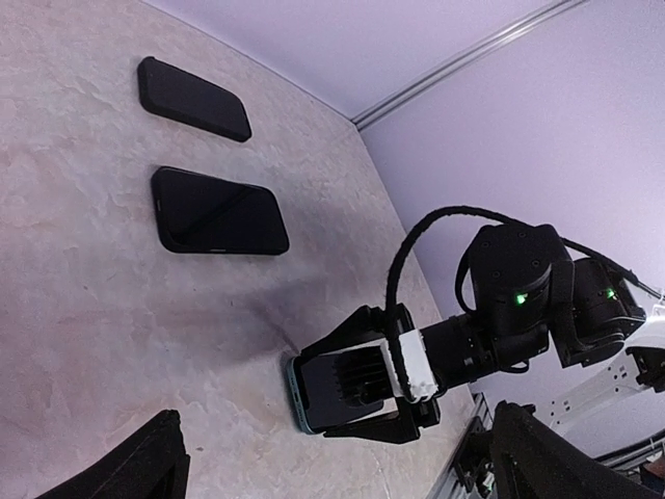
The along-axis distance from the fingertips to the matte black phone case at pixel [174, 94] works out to 0.302 meters.
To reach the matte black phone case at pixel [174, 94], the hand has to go left.
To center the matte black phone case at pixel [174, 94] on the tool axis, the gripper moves 0.162 meters to the left and 0.086 meters up.
